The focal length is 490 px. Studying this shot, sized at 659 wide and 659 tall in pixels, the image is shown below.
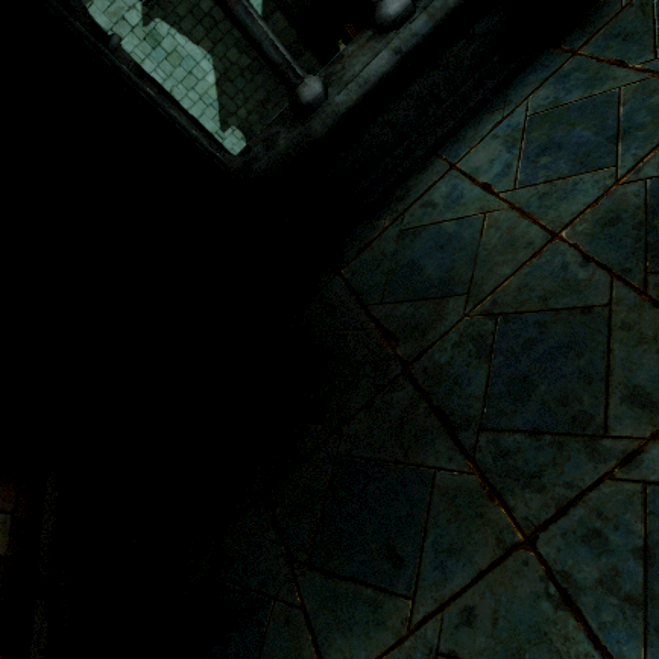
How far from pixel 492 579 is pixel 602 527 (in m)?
0.60

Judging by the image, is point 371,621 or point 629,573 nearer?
point 629,573

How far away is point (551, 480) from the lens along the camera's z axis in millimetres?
2410

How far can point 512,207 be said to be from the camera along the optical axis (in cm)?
347

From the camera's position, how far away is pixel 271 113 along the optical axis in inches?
578

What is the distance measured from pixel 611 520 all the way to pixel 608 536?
78mm

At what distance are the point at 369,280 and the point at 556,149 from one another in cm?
177

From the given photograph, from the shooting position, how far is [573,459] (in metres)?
2.39

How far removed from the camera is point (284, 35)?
1304 cm

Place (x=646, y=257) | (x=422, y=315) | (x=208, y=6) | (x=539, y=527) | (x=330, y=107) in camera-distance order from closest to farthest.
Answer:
(x=539, y=527)
(x=646, y=257)
(x=422, y=315)
(x=330, y=107)
(x=208, y=6)

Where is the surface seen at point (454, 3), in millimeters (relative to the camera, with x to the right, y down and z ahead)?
(1001, -2565, 3712)

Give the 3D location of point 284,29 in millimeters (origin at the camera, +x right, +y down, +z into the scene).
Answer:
(-1087, -7864, 12955)

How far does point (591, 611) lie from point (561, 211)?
2404 mm

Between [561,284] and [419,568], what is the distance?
1.89 m

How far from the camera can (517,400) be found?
8.99ft

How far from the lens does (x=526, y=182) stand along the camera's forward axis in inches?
138

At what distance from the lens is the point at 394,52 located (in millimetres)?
3796

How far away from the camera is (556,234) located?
3.11 metres

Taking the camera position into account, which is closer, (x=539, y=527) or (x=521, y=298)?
(x=539, y=527)

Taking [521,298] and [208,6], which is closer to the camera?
[521,298]

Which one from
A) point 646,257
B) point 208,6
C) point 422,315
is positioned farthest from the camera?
point 208,6

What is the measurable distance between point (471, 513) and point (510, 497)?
0.24 meters

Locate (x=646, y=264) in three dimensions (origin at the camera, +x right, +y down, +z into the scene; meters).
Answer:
(1.85, -0.38, 2.62)
